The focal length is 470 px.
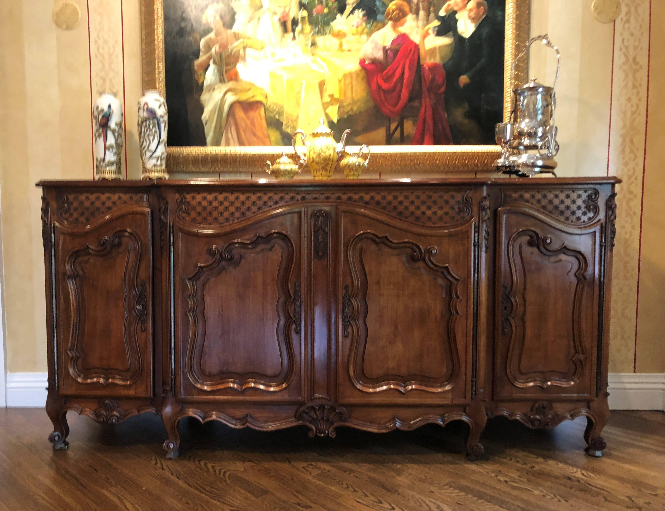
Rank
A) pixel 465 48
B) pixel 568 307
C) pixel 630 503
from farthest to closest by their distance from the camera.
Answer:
pixel 465 48 > pixel 568 307 > pixel 630 503

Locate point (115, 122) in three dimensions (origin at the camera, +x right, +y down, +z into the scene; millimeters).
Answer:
(-1012, -624, 2195)

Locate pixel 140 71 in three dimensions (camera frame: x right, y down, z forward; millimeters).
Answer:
(-969, -932, 2379)

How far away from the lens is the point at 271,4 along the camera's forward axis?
2307 mm

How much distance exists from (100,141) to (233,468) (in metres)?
1.57

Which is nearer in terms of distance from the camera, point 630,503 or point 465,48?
point 630,503

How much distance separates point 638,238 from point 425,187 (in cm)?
136

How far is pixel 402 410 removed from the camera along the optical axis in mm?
1837

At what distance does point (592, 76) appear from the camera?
92.1 inches

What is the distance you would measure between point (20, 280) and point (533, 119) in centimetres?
265

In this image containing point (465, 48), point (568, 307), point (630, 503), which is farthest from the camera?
point (465, 48)

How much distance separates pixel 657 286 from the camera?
2408mm

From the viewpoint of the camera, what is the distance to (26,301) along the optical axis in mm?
2461

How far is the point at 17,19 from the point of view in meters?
2.36

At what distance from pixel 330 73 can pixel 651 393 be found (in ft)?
7.60

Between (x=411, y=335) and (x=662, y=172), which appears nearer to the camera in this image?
(x=411, y=335)

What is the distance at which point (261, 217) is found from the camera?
1776 millimetres

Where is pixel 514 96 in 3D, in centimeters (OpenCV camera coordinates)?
(87, -76, 225)

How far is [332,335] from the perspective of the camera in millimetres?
1812

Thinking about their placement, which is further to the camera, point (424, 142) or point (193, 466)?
point (424, 142)

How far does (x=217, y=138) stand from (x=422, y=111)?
3.39ft

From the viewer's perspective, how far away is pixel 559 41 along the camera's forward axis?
2.32 m

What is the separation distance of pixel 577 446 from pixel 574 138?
1.46 meters
